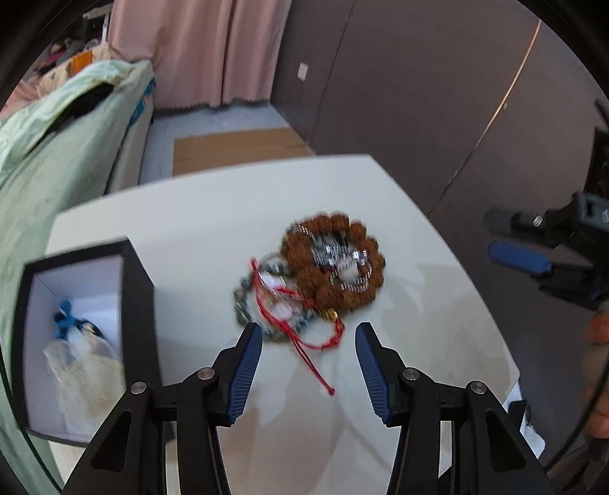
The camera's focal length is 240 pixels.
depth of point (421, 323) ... 18.0 cm
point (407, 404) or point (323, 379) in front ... Point (407, 404)
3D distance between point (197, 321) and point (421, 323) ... 18.0 cm
